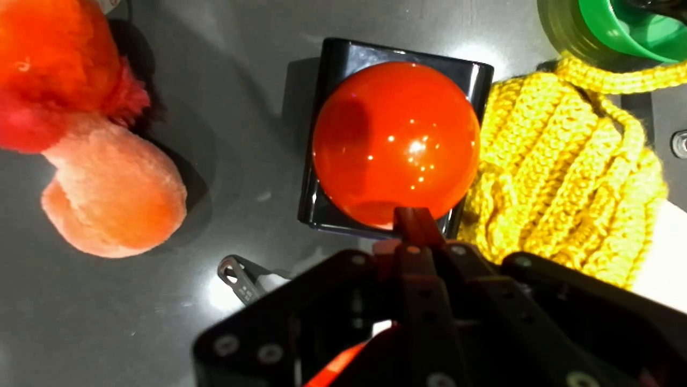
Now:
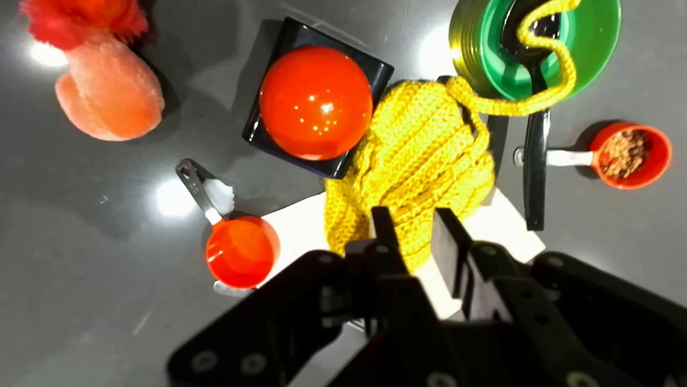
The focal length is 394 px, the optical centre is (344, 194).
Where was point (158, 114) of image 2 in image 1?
[181, 206]
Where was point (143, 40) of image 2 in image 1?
[147, 118]
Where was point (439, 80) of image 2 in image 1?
[542, 69]
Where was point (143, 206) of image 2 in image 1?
[187, 329]
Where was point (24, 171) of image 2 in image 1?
[36, 317]
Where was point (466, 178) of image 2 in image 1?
[631, 192]
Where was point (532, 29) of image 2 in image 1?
out of view
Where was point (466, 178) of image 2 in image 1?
[630, 191]
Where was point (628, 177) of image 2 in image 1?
out of view
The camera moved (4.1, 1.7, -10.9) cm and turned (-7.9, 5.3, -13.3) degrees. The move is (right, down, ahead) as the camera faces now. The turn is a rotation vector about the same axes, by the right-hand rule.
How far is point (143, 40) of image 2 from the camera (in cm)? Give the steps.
Same point in image 1: (147, 118)
Lens distortion: small
With the camera's turn undone = (147, 118) rotated by (7.9, -5.3, 13.3) degrees = (121, 1)
Disparity in y = 1 − 40 = -39 px
Pixels from centre = 1 − 194 = -193 px
Depth = (focal length × move down − pixels from centre × move ahead) / disparity = (394 × 1.7 − (-193) × (-10.9)) / (-39) = (669.8 − 2103.7) / (-39) = -1433.9 / (-39) = 36.8 cm
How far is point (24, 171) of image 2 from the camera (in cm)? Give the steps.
Same point in image 1: (36, 317)
Lens distortion: small
With the camera's turn undone = (36, 317) rotated by (7.9, -5.3, 13.3) degrees = (-35, 186)
Disparity in x = -35 − 24 = -59 px
Pixels from centre = -35 − 344 = -379 px
Depth = (focal length × move right − pixels from centre × move ahead) / disparity = (394 × 4.1 − (-379) × (-10.9)) / (-59) = (1615.4 − 4131.1) / (-59) = -2515.7 / (-59) = 42.6 cm
